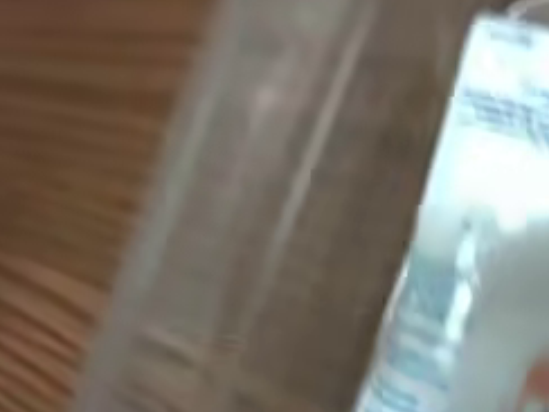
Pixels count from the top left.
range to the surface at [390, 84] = 191 millimeters.
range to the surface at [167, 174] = 215 millimeters.
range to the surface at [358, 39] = 197 millimeters.
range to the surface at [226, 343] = 201 millimeters.
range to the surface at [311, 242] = 194 millimeters.
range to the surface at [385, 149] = 190 millimeters.
